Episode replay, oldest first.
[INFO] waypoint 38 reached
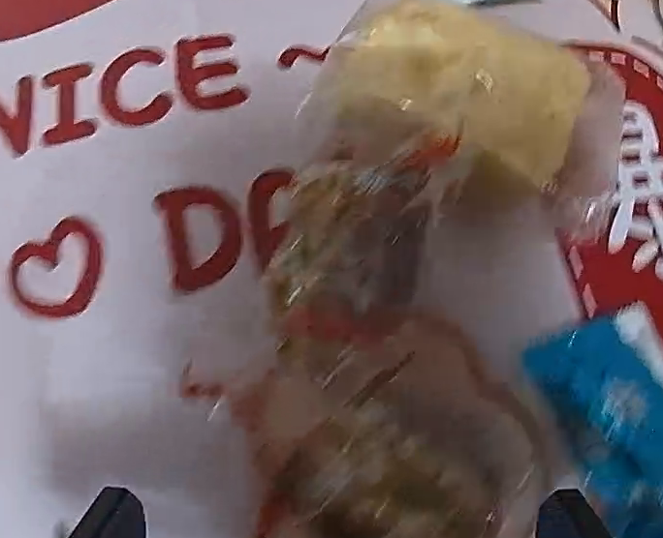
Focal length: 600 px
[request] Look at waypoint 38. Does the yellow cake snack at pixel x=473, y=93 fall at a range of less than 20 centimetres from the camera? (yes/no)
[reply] yes
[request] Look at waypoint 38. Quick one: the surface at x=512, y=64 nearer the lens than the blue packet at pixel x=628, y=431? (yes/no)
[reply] no
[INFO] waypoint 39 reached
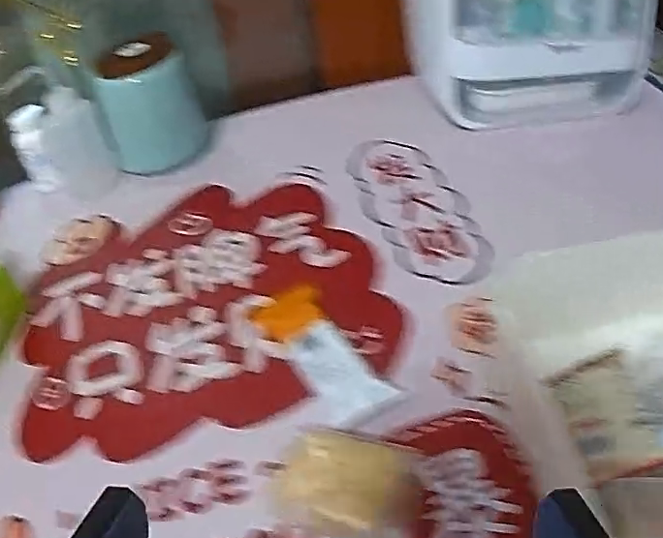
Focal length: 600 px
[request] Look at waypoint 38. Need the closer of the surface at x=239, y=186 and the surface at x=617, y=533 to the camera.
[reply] surface at x=617, y=533
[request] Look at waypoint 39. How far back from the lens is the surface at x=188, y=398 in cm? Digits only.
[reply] 42.9
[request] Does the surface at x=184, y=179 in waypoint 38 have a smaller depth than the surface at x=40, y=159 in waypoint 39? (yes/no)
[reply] yes
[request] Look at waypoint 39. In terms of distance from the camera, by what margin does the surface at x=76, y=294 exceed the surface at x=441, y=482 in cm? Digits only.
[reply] 16.7
